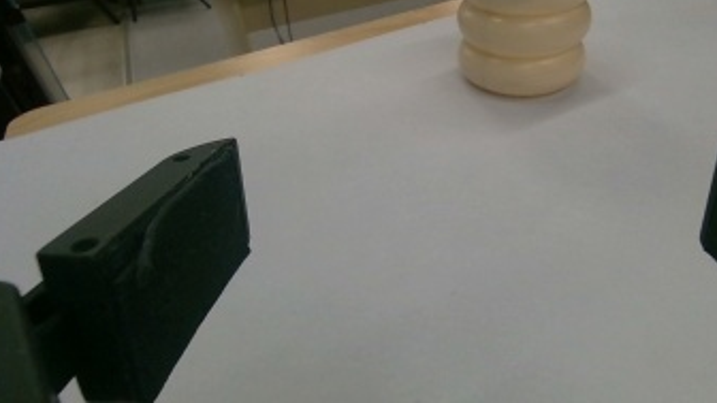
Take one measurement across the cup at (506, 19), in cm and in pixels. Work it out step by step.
True span ≈ 9.8 cm
Edges: (457, 19), (590, 19)
Apparent span = 590 - 457 = 133 px
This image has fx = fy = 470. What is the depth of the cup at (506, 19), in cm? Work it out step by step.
Distance = focal length × true span / apparent span = 470 × 9.8 / 133 = 34.6 cm
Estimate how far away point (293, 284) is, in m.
0.226
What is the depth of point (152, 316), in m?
0.065
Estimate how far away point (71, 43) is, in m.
2.581
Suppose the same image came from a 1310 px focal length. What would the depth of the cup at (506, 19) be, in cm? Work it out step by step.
Distance = focal length × true span / apparent span = 1310 × 9.8 / 133 = 96.5 cm
